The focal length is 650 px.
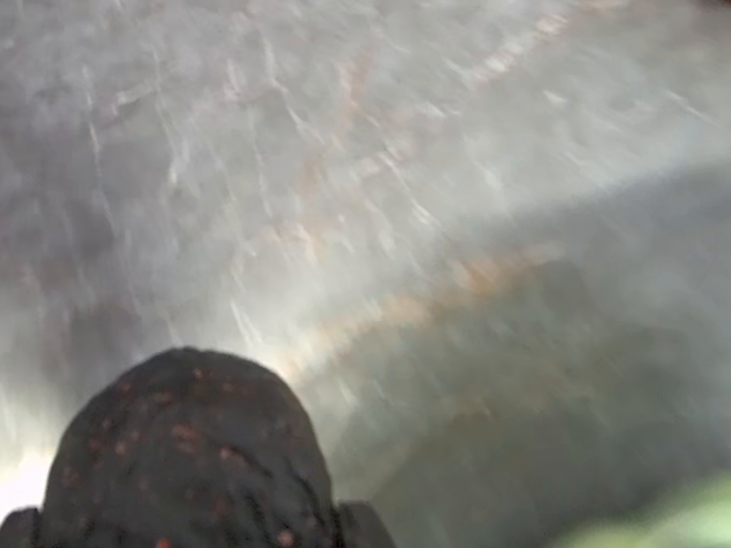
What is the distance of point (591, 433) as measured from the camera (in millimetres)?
215

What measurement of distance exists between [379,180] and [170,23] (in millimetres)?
62

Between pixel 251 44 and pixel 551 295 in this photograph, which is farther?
pixel 551 295

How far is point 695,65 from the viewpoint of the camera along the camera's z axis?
7.90 inches

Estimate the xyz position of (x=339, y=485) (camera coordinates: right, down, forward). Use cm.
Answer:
(-0.9, 5.0, 18.1)

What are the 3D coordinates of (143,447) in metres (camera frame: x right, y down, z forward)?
(-0.027, 0.020, 0.078)

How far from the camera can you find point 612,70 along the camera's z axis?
0.619 feet

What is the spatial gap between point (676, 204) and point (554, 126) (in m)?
0.05

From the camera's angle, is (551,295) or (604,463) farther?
(604,463)

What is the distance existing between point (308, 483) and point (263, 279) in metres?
0.07

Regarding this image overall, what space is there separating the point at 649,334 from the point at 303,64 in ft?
0.41

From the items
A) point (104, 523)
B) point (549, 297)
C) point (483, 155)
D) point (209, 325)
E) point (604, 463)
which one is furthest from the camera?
point (604, 463)

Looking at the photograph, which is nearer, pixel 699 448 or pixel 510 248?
pixel 510 248

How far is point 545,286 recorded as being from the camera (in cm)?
19.6

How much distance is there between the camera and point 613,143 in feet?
0.64

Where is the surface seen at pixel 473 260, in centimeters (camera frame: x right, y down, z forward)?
(2.5, -0.4, 18.3)

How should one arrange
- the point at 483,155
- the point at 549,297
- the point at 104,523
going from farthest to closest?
the point at 549,297, the point at 483,155, the point at 104,523

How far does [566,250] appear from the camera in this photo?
19.6 cm

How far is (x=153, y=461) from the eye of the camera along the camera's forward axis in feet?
0.26

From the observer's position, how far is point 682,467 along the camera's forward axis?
0.768 feet

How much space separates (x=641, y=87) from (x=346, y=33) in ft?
0.28

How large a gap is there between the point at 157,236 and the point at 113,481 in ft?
0.24

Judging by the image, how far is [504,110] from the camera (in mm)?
176
